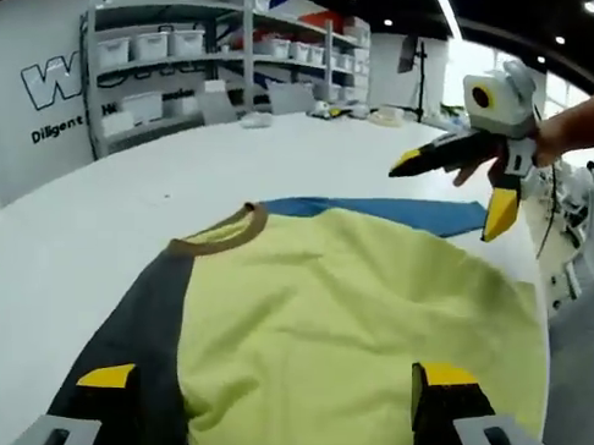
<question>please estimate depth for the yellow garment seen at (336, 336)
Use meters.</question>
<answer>0.2 m</answer>
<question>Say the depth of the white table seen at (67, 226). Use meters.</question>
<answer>0.3 m</answer>
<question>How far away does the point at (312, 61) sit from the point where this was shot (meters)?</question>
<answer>3.0 m</answer>
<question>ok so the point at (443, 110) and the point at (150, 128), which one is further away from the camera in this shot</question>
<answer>the point at (443, 110)</answer>
